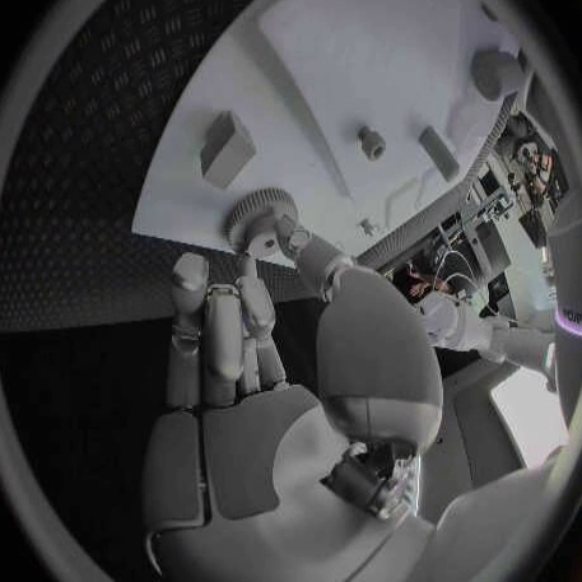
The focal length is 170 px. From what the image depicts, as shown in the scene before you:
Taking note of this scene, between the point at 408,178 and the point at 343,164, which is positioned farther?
the point at 408,178

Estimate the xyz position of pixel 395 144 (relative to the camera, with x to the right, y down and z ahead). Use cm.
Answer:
(8.1, -9.0, 9.9)

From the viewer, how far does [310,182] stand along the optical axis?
0.416 ft

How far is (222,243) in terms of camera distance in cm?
14.5

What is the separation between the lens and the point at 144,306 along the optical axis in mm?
162

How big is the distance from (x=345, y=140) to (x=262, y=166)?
53 mm

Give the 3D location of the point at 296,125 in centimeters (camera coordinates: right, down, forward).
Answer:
(0.3, -7.5, 8.0)

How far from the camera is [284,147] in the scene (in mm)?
90

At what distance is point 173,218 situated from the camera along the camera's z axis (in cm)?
9.6

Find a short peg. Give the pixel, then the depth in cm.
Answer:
[371,141], 7.8 cm

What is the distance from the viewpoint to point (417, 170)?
161mm

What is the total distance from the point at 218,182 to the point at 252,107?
0.117 feet

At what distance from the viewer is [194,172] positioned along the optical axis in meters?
0.078

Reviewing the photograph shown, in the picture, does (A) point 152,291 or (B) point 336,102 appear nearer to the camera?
(B) point 336,102

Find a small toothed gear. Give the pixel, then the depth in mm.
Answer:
(256,215), 118 mm

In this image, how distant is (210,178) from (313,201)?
109 millimetres

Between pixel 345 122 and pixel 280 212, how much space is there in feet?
0.220

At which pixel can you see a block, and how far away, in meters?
[226, 148], 0.053 meters

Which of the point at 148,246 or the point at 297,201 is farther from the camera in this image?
the point at 297,201

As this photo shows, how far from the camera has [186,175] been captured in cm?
7.7
